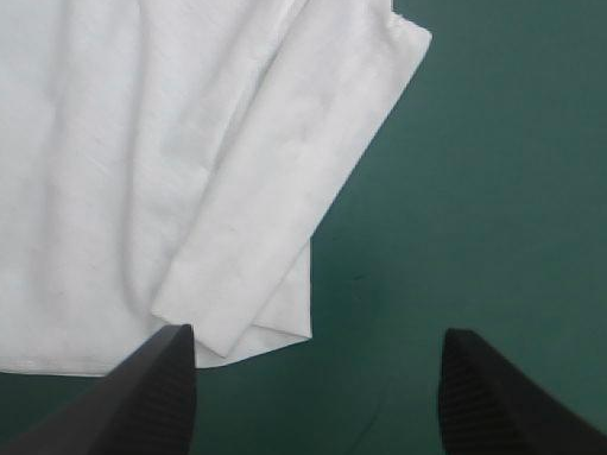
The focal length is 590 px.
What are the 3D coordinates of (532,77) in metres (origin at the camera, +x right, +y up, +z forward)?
(0.118, 0.077, 0.300)

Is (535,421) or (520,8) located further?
(520,8)

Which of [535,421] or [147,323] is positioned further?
[147,323]

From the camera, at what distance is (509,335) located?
298mm

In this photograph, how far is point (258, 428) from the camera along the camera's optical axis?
0.298 meters

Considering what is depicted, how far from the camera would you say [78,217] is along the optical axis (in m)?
0.299

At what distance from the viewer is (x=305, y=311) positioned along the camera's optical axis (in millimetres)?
298

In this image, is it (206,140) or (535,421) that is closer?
(535,421)

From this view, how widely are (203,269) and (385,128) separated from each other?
0.384 feet

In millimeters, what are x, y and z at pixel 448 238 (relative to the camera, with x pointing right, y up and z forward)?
(74, -5, 299)

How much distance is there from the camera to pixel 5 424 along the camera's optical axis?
297 mm

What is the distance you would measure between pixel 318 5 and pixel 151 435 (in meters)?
0.254

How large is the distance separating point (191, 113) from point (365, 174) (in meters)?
0.094

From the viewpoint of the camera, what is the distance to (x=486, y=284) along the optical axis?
29.9 cm

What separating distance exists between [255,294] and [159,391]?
19.9cm

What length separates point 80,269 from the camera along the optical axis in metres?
0.298

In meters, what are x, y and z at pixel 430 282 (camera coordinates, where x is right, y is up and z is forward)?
(0.065, -0.028, 0.299)

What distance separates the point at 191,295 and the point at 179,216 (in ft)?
0.131

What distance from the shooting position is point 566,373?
298mm

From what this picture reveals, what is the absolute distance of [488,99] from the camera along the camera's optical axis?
300mm
